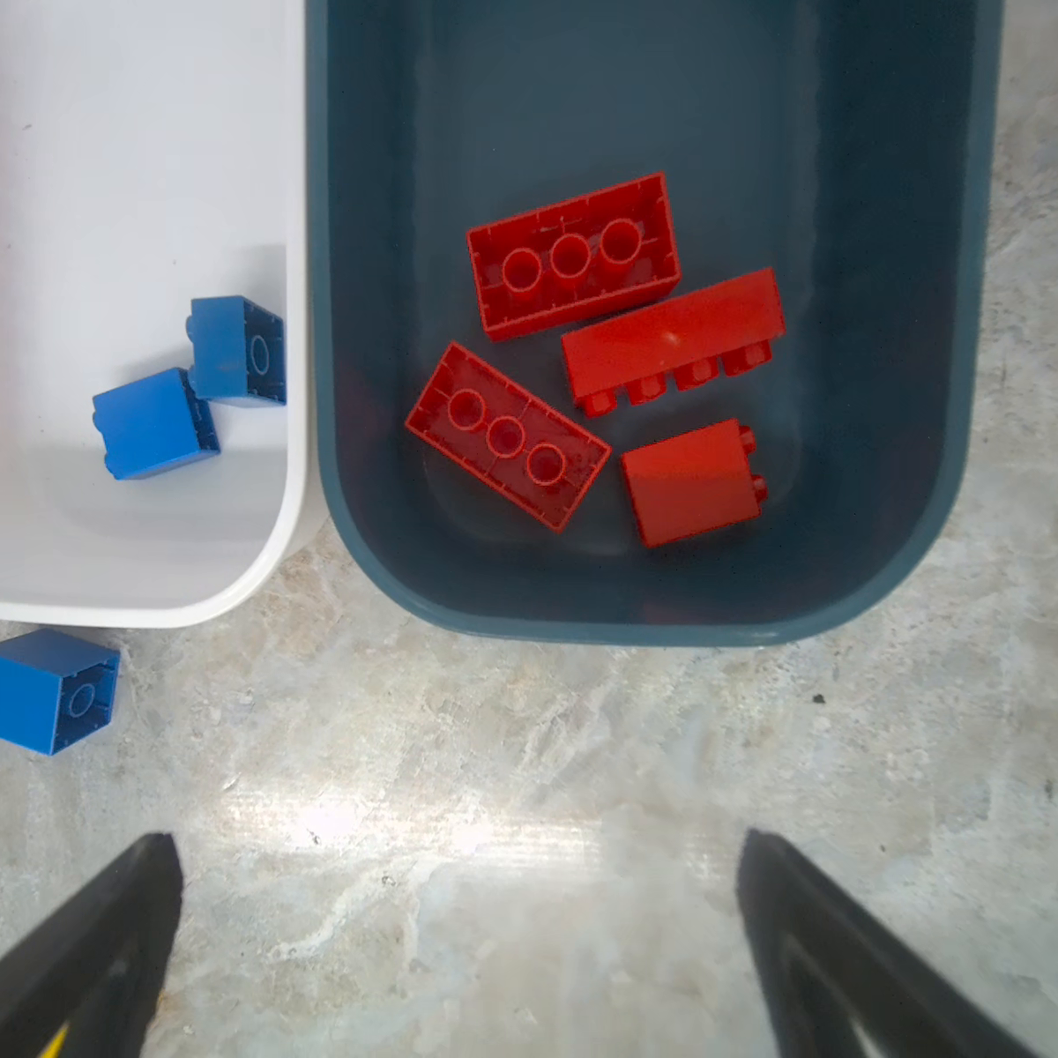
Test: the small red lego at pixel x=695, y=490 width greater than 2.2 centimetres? yes
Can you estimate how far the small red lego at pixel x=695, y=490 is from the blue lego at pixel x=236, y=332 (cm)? about 16.3 centimetres
